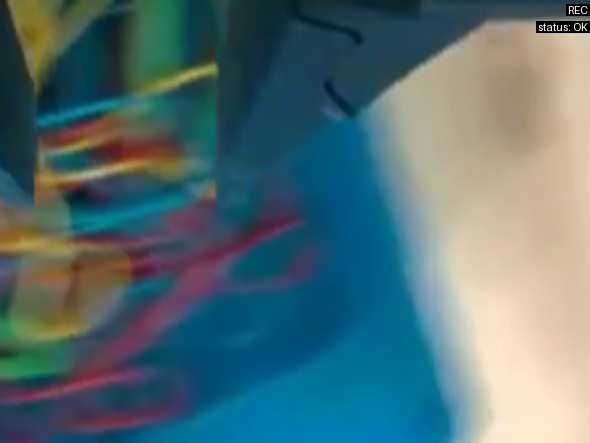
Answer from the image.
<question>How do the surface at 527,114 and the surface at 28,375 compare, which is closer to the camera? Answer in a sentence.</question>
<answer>The surface at 28,375 is nearer.</answer>
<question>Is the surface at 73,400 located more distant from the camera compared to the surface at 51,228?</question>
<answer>yes</answer>
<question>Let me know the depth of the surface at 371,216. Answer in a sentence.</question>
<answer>It's about 21.5 centimetres away.</answer>
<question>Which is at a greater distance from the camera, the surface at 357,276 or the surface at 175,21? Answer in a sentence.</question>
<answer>The surface at 357,276, it's more distant.</answer>
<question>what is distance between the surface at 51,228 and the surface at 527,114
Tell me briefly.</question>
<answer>About 17.1 centimetres apart.</answer>
